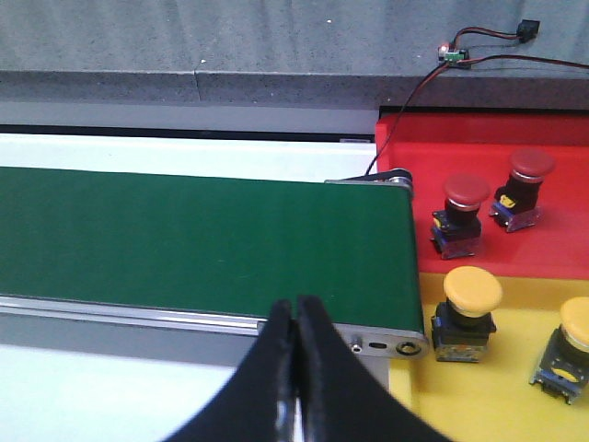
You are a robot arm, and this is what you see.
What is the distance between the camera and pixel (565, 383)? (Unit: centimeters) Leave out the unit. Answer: 31.3
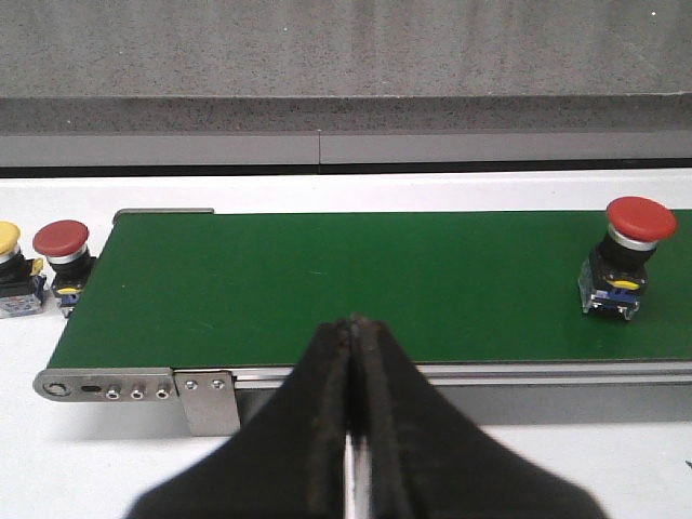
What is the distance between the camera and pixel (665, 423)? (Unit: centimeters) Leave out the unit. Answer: 37.0
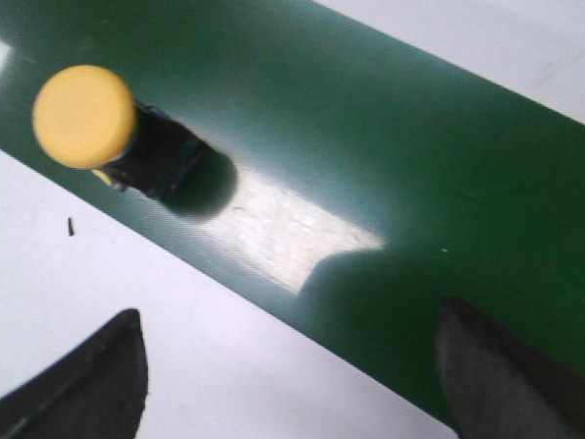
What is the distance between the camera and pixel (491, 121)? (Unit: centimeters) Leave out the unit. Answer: 22.9
